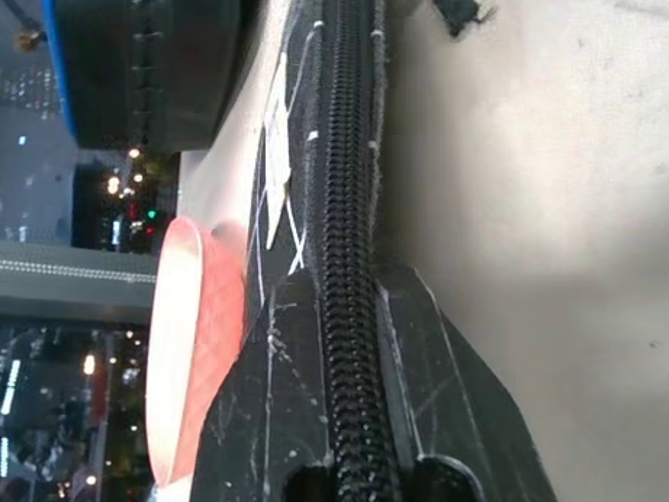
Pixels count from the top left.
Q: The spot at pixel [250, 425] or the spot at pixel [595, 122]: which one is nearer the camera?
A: The spot at pixel [250, 425]
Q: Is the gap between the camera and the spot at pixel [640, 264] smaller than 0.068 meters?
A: No
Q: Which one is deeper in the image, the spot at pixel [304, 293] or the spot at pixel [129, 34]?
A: The spot at pixel [129, 34]
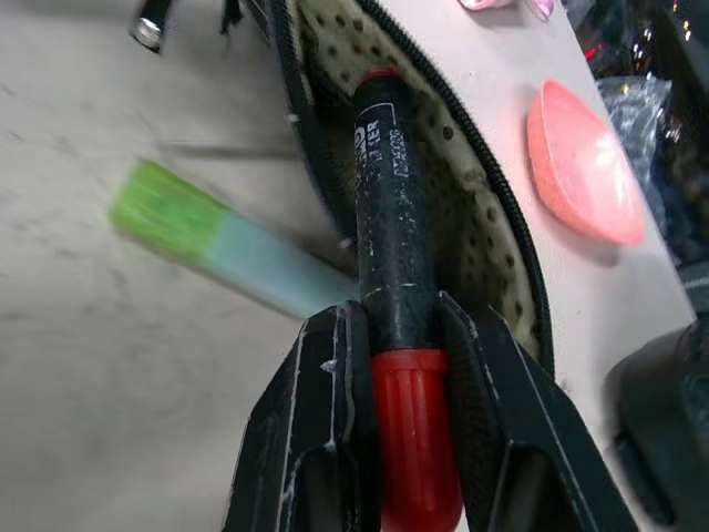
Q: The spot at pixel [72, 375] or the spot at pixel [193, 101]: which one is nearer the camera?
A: The spot at pixel [72, 375]
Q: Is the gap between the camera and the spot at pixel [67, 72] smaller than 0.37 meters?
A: Yes
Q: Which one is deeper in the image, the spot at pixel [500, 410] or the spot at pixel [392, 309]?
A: The spot at pixel [392, 309]
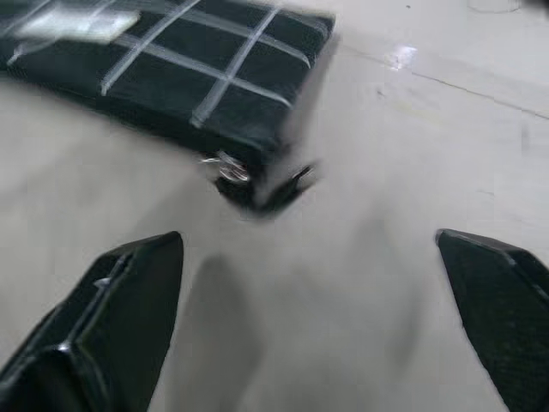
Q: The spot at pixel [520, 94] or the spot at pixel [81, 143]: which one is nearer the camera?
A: The spot at pixel [81, 143]
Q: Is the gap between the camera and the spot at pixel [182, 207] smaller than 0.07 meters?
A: No
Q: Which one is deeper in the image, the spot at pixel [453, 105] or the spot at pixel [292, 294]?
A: The spot at pixel [453, 105]
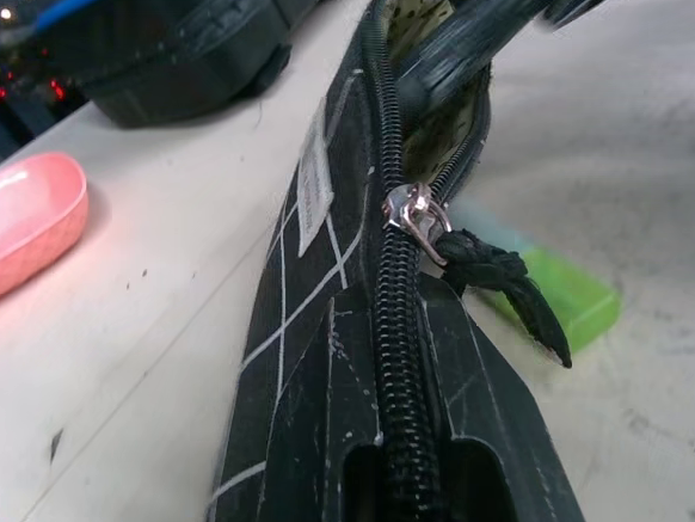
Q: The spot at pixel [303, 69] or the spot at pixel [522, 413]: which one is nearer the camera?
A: The spot at pixel [522, 413]
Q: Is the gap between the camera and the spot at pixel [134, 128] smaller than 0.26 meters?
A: No
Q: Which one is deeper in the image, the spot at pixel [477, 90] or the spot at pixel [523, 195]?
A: The spot at pixel [523, 195]
